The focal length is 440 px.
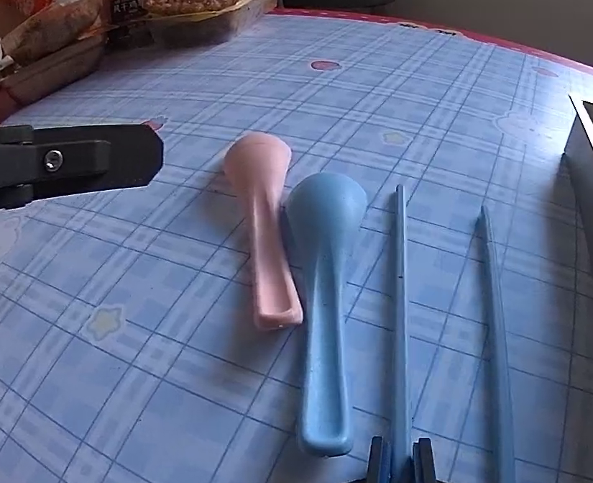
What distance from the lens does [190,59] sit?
42.3 centimetres

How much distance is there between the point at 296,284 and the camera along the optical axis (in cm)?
17.2

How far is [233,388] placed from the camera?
0.143m

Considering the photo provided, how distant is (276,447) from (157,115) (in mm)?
270

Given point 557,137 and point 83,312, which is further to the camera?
point 557,137

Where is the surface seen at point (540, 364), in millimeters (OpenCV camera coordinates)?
(87, 42, 137)

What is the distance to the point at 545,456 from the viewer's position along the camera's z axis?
11.1 centimetres

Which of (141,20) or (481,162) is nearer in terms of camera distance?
(481,162)

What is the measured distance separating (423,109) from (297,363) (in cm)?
21.7

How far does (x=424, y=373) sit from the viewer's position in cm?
14.0

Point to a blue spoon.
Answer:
[320,260]

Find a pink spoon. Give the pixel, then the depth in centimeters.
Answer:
(264,217), 19.7 centimeters

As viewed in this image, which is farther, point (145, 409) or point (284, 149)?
point (284, 149)

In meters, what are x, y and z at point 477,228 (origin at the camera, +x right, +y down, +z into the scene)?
(0.084, -0.008, 0.195)

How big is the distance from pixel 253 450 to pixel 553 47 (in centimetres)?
124.9

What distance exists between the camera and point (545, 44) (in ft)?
3.233

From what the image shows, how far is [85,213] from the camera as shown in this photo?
23.2cm

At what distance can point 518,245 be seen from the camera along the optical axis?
18.5 centimetres

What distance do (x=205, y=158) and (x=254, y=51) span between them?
0.212m
